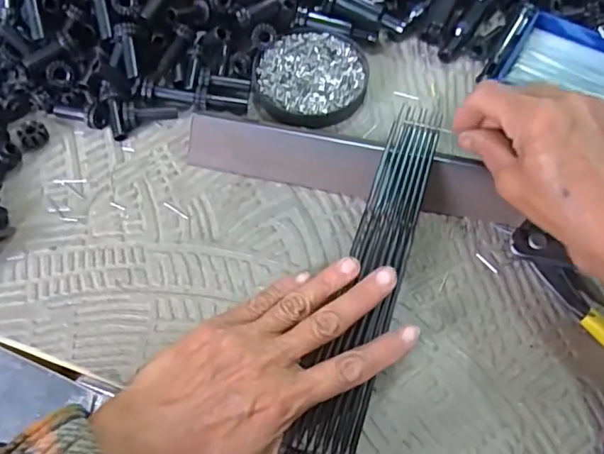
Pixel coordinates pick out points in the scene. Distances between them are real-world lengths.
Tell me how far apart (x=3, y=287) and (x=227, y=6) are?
25.6cm

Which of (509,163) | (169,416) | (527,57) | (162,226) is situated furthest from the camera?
(527,57)

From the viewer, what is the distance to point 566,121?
0.868 ft

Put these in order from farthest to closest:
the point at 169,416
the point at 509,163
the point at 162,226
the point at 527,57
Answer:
the point at 527,57 → the point at 162,226 → the point at 509,163 → the point at 169,416

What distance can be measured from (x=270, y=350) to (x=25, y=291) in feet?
0.539

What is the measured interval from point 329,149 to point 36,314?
8.33 inches

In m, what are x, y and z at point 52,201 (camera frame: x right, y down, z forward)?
(-0.169, -0.017, 0.360)

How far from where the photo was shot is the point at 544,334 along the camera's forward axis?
1.029 ft

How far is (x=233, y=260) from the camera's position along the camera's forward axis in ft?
1.108

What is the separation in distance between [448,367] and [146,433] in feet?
0.551

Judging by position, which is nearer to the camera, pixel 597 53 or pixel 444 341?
pixel 444 341

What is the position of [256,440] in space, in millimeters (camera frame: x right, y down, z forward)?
(-23, 107, 268)

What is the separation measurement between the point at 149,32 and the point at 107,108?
2.51 inches

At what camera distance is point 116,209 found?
35.6cm

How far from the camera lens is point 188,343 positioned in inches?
11.41

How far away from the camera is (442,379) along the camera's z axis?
11.92 inches

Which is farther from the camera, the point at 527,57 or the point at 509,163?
the point at 527,57

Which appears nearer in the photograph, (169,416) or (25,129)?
(169,416)

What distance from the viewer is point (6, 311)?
12.72 inches

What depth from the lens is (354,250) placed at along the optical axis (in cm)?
31.8

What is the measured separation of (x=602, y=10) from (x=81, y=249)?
428 millimetres

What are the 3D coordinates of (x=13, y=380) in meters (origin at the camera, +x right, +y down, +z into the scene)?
(-0.613, 0.326, 1.131)

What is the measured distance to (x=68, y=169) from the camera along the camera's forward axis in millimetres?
372
